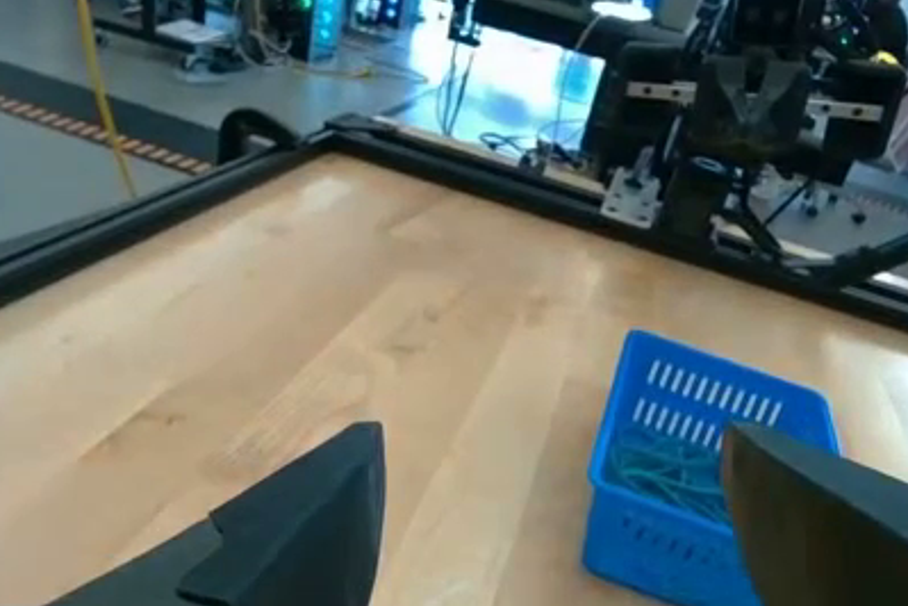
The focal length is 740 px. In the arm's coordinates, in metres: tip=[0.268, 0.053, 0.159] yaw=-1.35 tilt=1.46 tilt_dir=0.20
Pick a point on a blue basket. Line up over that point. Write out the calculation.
Blue basket: at (663, 550)
Spot straight below the gripper: below the image
Offset right in the image ≈ 0.093 m
Offset up in the image ≈ 0.139 m
Image right, in the arm's axes = (cos(yaw), sin(yaw)) = (cos(-1.35), sin(-1.35)) = (0.219, -0.976)
Image up, in the arm's axes = (-sin(yaw), cos(yaw)) = (0.976, 0.219)
Move = offset right × image right + offset up × image up = 0.093 × (0.219, -0.976) + 0.139 × (0.976, 0.219) = (0.156, -0.060) m
Goal = tip + move = (0.268, 0.053) + (0.156, -0.060) = (0.424, -0.007) m
Distance to move = √(0.156² + (-0.060)²) = 0.167 m
Lined up before moving (within 0.02 m)? 0.167 ≥ 0.02, so no
